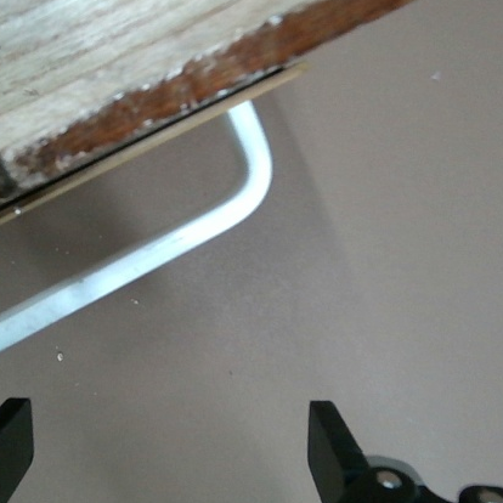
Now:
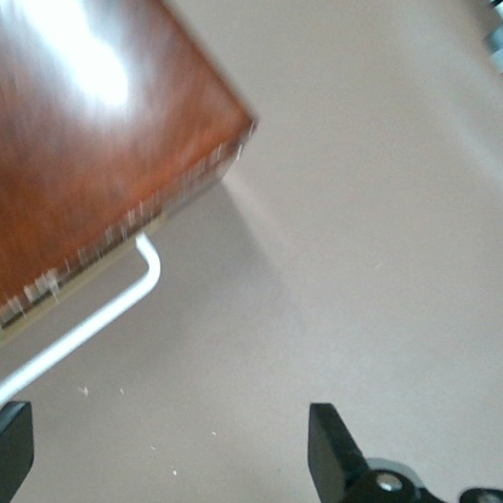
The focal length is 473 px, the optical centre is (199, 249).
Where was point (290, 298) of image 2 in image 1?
[295, 99]
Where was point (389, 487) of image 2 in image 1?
on the gripper
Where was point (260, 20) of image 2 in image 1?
out of view
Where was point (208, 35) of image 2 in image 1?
out of view
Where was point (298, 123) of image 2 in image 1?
out of view
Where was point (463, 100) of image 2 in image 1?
out of view
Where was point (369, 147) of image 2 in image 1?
out of view
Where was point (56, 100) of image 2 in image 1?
out of view
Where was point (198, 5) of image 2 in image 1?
out of view
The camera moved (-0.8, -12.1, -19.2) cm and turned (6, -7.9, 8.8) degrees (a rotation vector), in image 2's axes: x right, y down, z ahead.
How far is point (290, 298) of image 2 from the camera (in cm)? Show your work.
Match in image 1: (295, 99)
Lens distortion: small
Corrected for the turn = (295, 99) rotated by (-6, 7.9, -8.8) degrees = (340, 130)
Parallax in y = 130 - 298 = -168 px
Pixels from centre = 130 - 249 = -119 px
Depth = (focal length * move down - pixels from centre * move ahead) / parallax = (473 * (-12.1) - (-119) * (-19.2)) / (-168) = (-5723.3 - 2284.8) / (-168) = -8008.1 / (-168) = 47.7 cm
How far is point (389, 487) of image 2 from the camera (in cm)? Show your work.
Match in image 1: it moves with the camera, so can't triangulate
Depth by eye ≈ 10.3 cm
